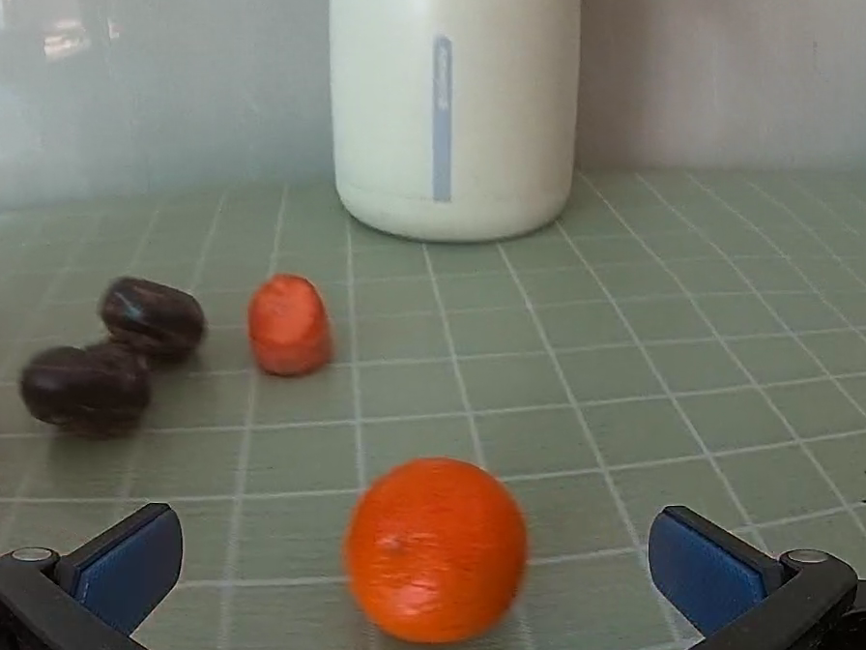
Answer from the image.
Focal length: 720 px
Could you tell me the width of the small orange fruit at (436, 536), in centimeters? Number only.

4.0

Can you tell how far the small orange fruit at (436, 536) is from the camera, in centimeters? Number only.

14.5

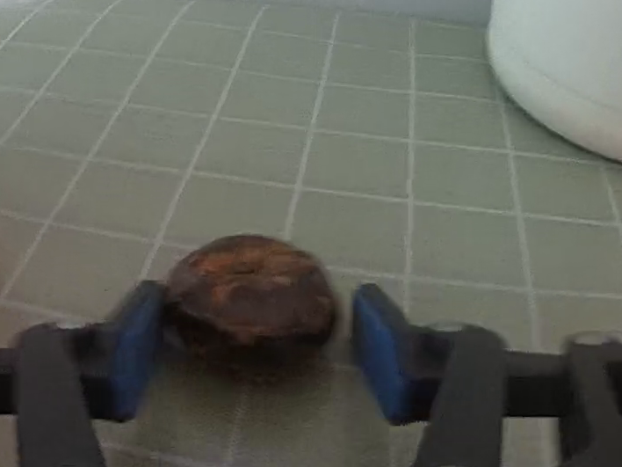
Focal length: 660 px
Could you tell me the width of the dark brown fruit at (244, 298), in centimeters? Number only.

3.4

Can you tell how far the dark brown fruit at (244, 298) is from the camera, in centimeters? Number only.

12.6

